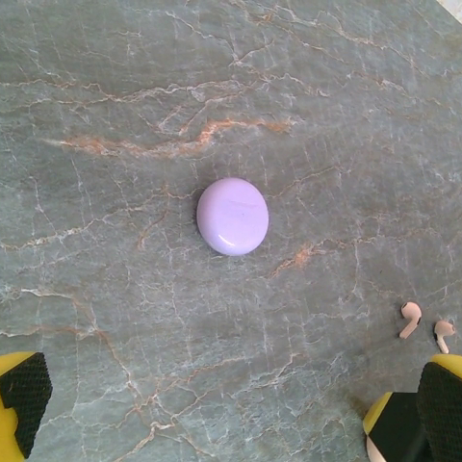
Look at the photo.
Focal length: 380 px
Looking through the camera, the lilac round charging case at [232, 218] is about 23 centimeters away.
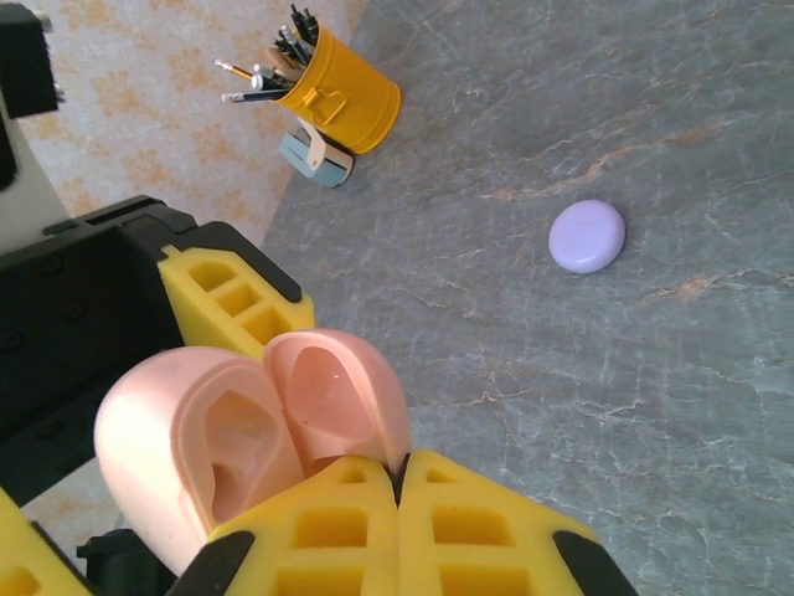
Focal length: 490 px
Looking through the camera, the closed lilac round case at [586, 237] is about 31 centimeters away.
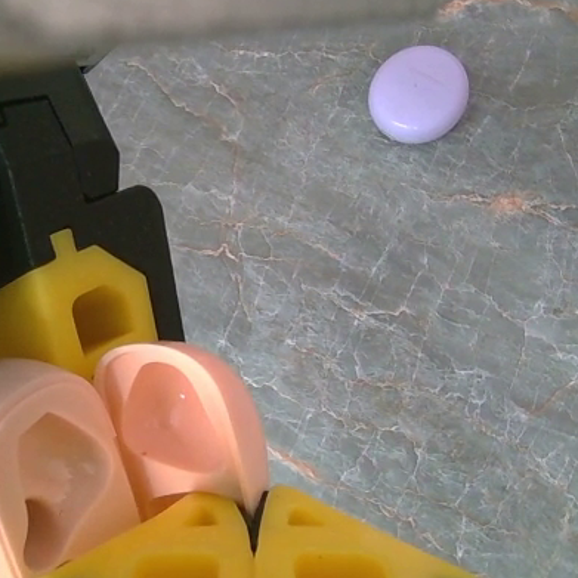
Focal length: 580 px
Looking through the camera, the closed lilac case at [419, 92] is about 28 centimeters away.
